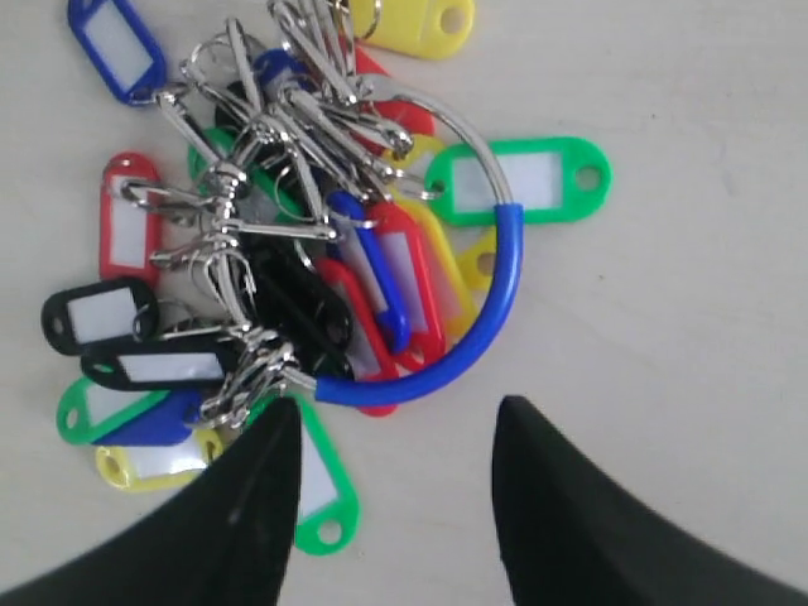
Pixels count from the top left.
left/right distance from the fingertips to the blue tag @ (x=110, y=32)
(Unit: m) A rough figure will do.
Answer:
0.09 m to the left
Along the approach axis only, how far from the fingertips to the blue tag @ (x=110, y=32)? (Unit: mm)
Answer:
115 mm
